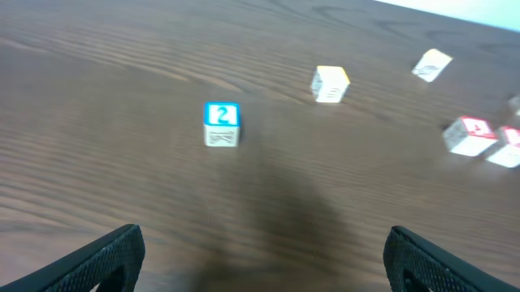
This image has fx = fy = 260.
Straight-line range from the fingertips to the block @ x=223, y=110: 163 mm.
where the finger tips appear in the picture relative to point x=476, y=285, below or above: Above.
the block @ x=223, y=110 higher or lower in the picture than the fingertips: Higher.
